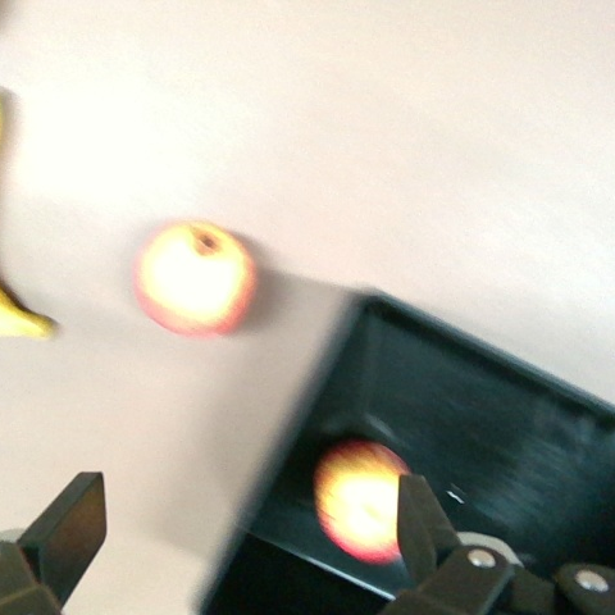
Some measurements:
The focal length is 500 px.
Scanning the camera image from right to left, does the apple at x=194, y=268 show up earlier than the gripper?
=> no
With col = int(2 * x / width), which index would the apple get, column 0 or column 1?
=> column 0
